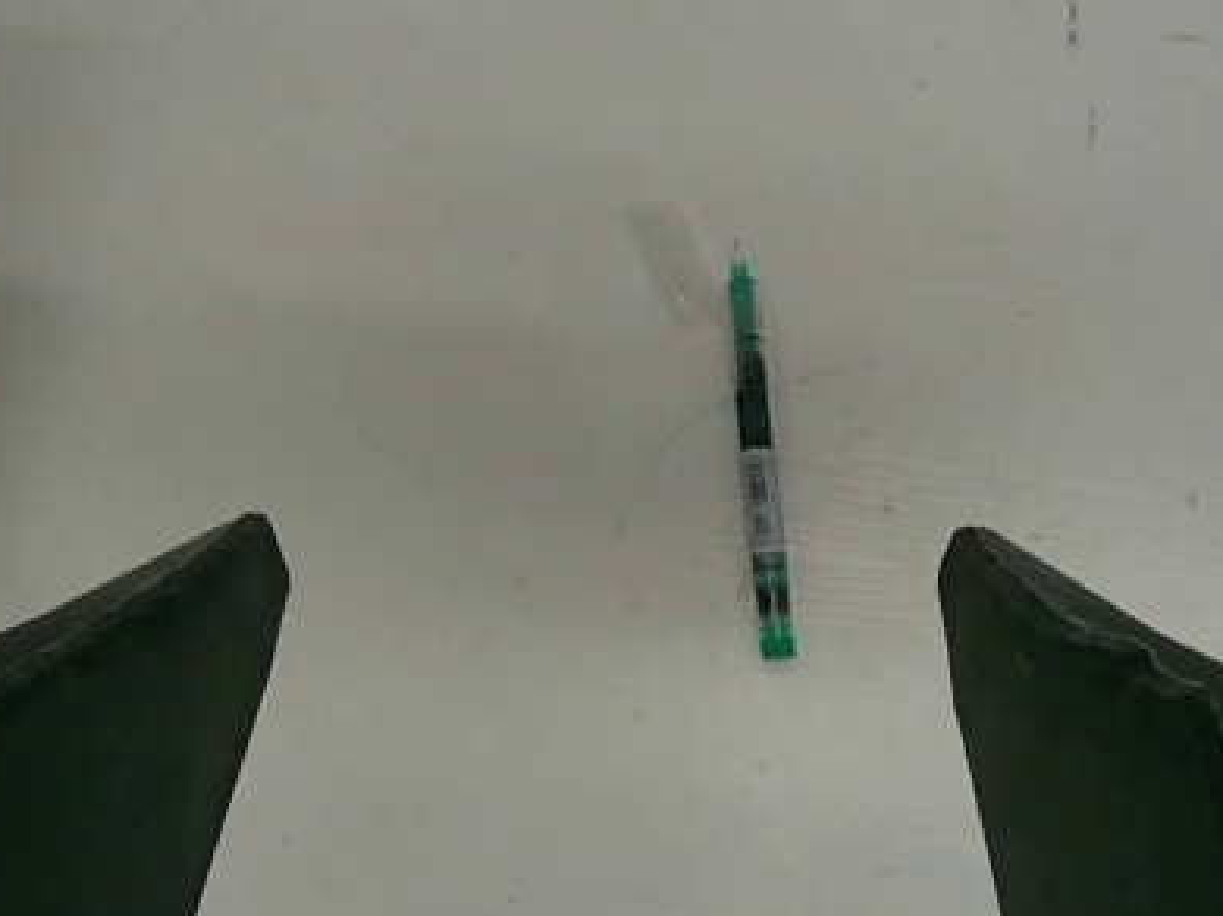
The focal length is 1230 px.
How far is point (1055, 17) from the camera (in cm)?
37.3
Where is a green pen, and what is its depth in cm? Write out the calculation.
Position in the image: (754, 368)
Opposite edges: (741, 255), (778, 661)
Size in pixels = √((778 - 741)² + (661 - 255)²) = 408 px
Actual size ≈ 11.9 cm
Distance from the camera = focal length × actual size / size in pixels = 1230 × 11.9 / 408 = 35.9 cm
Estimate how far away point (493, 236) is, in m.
0.388
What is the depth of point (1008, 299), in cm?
35.6
